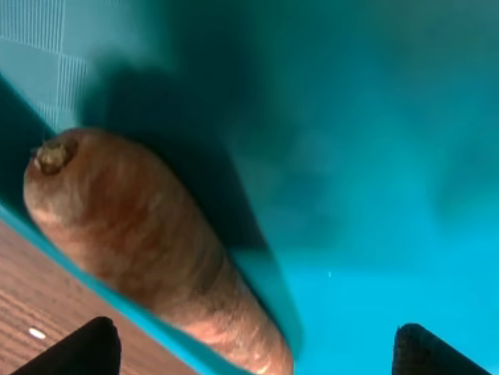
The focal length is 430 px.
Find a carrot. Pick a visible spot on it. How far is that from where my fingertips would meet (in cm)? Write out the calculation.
Where the fingertips would meet: pixel (253, 340), depth ≈ 9.5 cm
Carrot: pixel (107, 200), depth ≈ 7.6 cm
Ahead = object depth − fingertip depth = 7.6 − 9.5 = -1.9 cm
Right of the fingertips ≈ -2.6 cm
Down from the fingertips ≈ -3.1 cm
Total distance = √(ahead² + right² + down²) = √((-1.9)² + (-2.6)² + (-3.1)²) = 4.5 cm
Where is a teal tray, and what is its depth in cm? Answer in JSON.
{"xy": [384, 98], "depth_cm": 9.3}
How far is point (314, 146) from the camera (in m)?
0.100
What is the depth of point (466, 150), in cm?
10.4
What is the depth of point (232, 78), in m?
0.087
